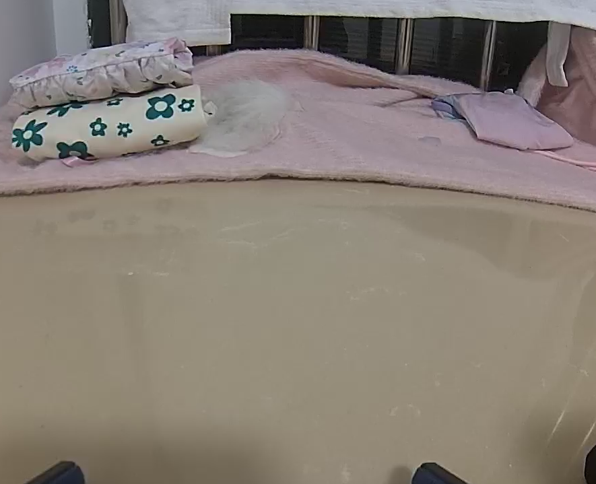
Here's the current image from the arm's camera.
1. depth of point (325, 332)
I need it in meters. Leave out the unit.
0.220
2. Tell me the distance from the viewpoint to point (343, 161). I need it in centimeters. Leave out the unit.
39.6
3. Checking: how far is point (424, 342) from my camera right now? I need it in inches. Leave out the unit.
8.6
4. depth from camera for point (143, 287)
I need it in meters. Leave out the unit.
0.244
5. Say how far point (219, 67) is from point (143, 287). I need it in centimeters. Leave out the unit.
39.9
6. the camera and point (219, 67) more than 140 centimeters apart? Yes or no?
No
